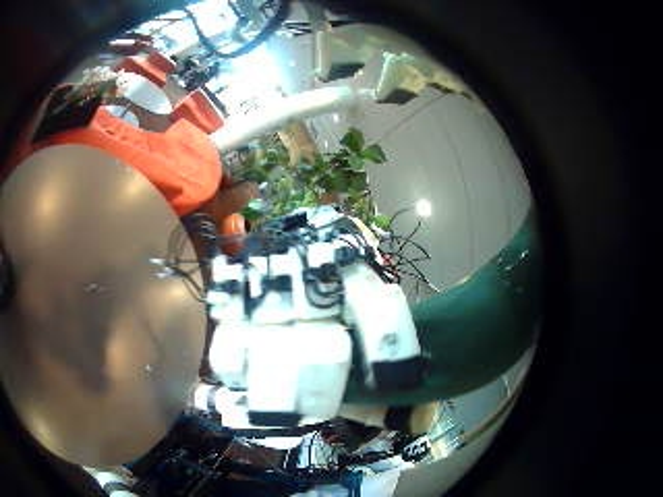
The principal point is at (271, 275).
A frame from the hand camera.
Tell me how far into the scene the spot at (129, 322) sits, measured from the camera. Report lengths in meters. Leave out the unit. 0.303
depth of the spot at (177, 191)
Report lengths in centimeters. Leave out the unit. 81.6
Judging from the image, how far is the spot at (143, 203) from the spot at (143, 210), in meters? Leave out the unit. 0.028
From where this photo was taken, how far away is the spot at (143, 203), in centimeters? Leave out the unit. 42.0
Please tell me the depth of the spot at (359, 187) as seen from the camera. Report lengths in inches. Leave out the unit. 46.1
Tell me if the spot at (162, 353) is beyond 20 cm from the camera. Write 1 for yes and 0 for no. 1
